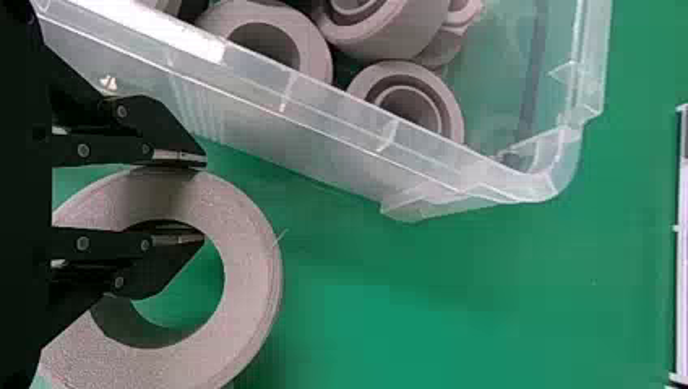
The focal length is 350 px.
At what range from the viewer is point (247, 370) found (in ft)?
0.801

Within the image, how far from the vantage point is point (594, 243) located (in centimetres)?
35.9

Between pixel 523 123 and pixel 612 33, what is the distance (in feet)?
1.134

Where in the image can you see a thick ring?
(247,299)

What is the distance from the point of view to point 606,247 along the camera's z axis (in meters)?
0.362

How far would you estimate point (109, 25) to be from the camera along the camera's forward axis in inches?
5.11

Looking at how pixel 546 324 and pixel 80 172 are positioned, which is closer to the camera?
pixel 80 172

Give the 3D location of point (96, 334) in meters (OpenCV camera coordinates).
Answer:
(-0.098, 0.054, 0.136)

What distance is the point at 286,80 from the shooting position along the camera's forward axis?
142 millimetres

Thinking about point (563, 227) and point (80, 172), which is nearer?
point (80, 172)

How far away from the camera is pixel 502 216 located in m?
0.331

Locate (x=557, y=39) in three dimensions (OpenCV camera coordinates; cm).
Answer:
(13.1, -9.8, 21.5)

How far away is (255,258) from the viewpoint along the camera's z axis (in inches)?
5.91

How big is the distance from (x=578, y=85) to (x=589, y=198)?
22.2 cm

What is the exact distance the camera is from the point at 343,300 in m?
0.272

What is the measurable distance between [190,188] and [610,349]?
1.334 ft

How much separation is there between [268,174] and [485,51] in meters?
0.208

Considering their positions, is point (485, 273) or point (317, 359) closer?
point (317, 359)
